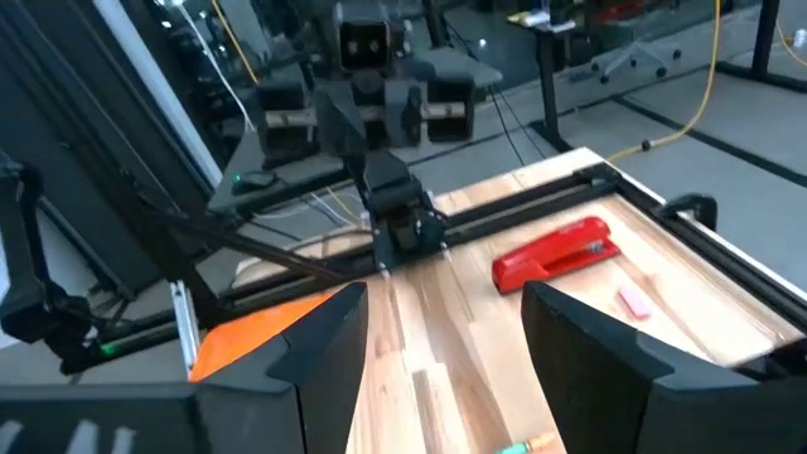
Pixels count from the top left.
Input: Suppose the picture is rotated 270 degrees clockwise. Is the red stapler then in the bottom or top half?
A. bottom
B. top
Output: B
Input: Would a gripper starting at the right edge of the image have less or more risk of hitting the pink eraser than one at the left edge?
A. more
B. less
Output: A
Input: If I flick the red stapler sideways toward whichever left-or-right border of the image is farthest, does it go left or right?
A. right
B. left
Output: B
